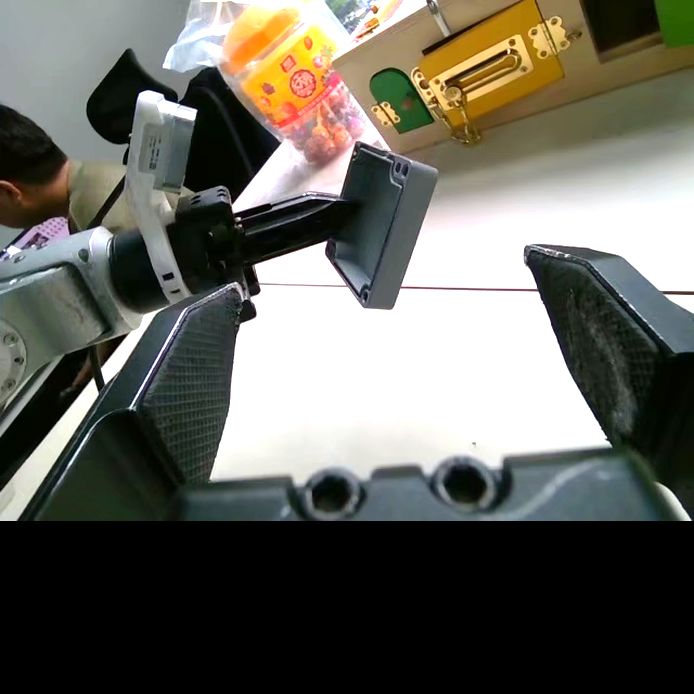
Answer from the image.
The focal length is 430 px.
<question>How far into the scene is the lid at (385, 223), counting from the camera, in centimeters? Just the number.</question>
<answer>18.8</answer>
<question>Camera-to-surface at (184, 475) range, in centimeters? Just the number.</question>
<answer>6.8</answer>
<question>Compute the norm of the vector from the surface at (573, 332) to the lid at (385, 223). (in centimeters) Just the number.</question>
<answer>11.3</answer>
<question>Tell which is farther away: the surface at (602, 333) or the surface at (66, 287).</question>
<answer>surface at (66, 287)</answer>
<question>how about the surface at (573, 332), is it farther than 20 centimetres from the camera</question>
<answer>no</answer>
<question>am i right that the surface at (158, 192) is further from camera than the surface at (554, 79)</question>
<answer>no</answer>
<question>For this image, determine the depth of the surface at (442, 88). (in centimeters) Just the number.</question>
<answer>37.2</answer>
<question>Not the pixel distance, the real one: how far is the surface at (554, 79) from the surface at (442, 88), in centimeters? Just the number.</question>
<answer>9.0</answer>
